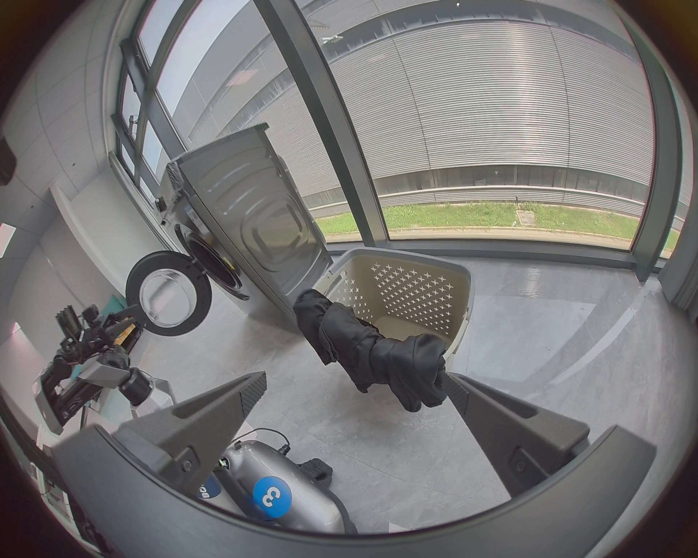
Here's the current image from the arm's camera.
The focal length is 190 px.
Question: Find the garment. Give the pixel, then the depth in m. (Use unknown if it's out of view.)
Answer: <370, 352>, 0.341 m

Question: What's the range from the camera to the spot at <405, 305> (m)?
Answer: 0.621 m

